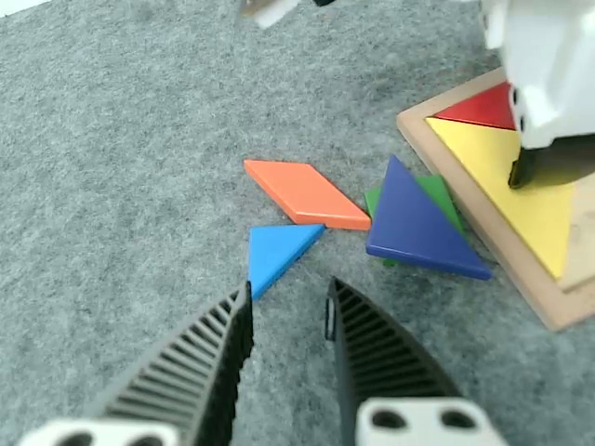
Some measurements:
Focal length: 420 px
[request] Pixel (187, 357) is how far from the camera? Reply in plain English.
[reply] Estimated at 3.6 inches.
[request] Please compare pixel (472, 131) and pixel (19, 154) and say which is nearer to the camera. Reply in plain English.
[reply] Pixel (472, 131) is in front.
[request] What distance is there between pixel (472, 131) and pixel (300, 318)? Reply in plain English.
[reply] It comes to 4.4 inches.
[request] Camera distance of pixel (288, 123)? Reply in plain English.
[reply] It's 8.4 inches away.
